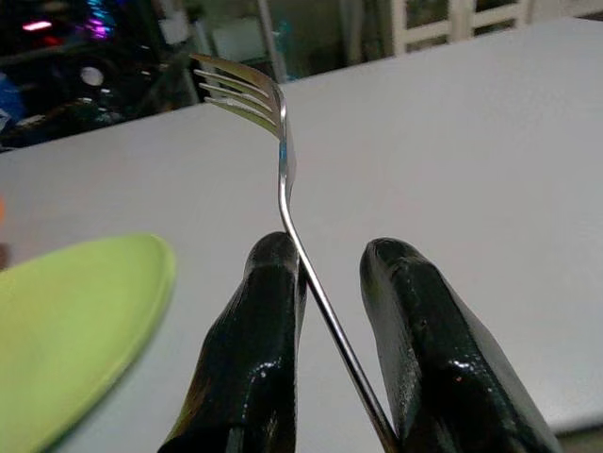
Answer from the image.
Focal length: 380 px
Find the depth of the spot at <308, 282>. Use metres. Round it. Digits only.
0.10
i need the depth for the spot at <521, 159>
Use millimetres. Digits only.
338
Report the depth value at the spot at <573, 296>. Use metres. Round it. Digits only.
0.21
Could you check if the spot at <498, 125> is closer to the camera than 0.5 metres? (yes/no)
yes
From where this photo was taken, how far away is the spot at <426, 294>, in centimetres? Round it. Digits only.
7
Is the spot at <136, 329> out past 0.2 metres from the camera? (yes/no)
yes
